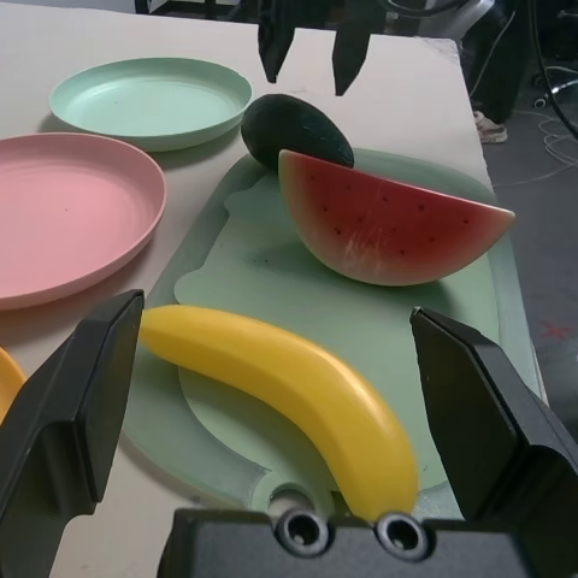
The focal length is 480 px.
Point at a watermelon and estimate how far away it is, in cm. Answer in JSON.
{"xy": [384, 231], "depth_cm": 25.9}
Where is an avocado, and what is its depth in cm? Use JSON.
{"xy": [279, 121], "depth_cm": 34.0}
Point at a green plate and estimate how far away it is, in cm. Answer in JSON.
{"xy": [151, 102], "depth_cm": 48.5}
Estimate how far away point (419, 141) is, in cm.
43.8
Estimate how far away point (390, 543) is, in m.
0.059
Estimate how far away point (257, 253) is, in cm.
31.6
